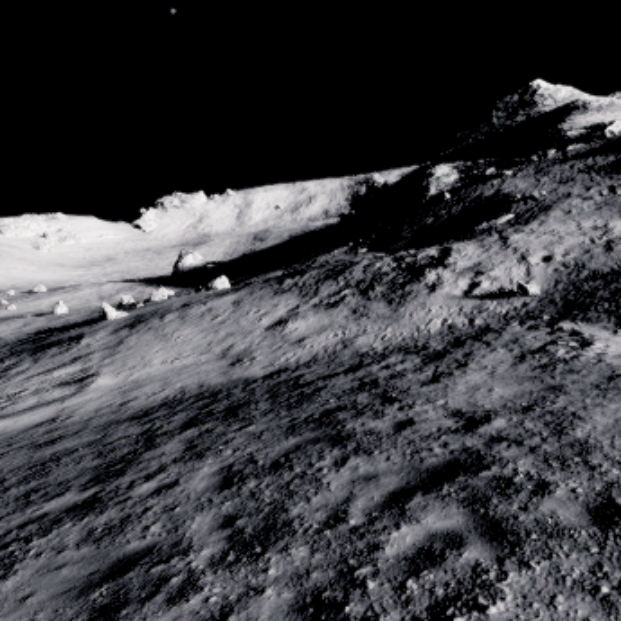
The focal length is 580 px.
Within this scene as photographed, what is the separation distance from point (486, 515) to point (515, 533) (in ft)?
1.54

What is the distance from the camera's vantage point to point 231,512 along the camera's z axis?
7.89 m

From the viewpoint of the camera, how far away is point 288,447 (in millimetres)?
10178

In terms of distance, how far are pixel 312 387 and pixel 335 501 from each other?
6976 mm

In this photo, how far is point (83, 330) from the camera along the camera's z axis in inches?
1291

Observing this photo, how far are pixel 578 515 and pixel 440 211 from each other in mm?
42360

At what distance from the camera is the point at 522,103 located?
70443 millimetres

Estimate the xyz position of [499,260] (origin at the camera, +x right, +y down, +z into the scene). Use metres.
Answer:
(7.89, -2.35, 26.45)

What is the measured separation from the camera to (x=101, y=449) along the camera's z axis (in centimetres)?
1216

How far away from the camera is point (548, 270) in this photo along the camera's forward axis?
939 inches

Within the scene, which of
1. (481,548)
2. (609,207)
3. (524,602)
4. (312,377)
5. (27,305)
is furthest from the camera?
(27,305)

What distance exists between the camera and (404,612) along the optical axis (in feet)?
17.4

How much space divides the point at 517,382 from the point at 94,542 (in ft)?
27.7

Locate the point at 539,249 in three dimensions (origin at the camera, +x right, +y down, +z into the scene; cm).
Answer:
(950, -281, 2643)

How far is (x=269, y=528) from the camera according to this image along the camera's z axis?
23.8 ft

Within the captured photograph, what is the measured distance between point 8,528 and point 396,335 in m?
14.1

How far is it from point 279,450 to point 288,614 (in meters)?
4.61

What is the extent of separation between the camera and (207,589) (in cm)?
607

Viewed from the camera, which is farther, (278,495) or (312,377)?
(312,377)

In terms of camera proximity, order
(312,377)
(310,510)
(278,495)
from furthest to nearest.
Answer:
1. (312,377)
2. (278,495)
3. (310,510)

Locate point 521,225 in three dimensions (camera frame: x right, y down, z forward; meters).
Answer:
(11.18, -4.84, 33.43)

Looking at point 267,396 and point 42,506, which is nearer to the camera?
point 42,506

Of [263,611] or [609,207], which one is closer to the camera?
[263,611]
